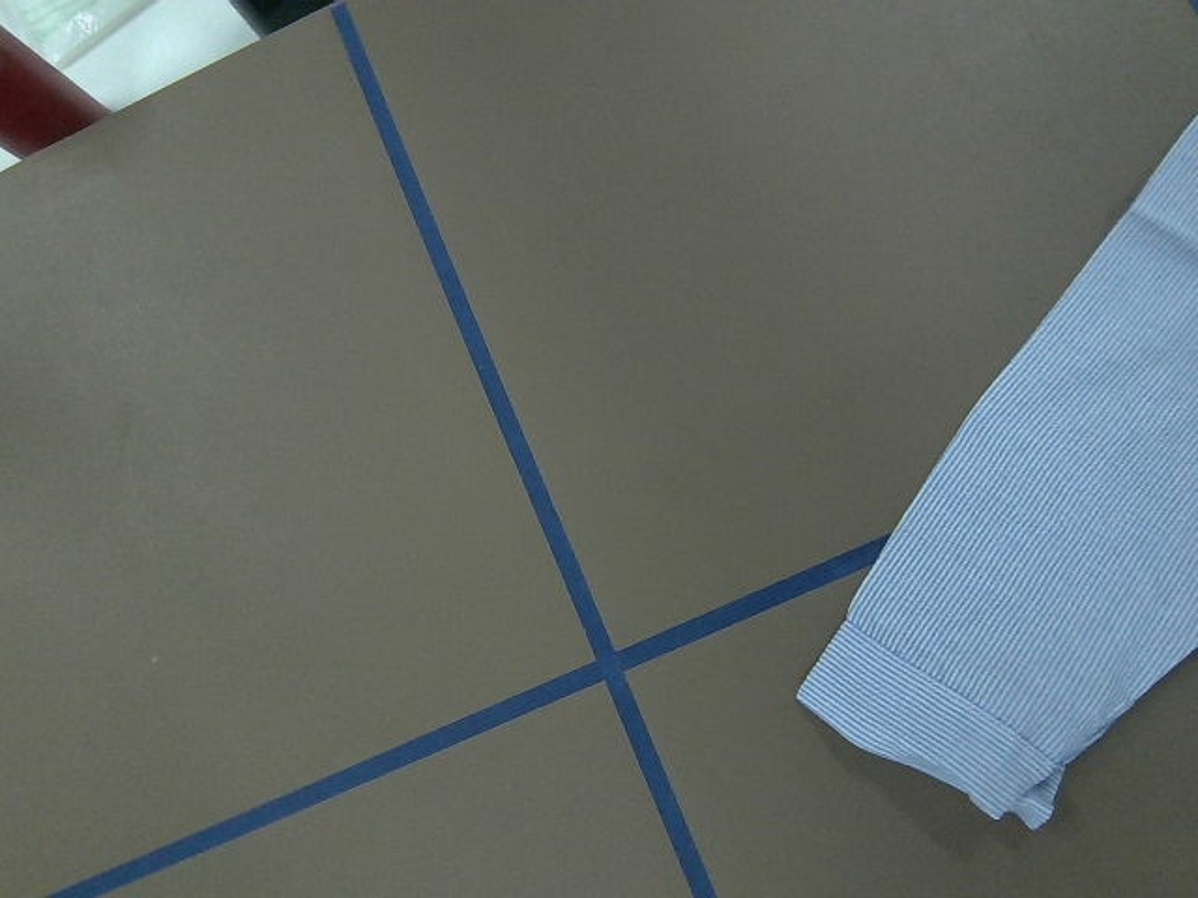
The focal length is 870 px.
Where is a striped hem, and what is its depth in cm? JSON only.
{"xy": [895, 711], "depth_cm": 38.9}
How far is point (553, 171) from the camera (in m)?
0.46
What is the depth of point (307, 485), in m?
0.46
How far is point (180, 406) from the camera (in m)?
0.47
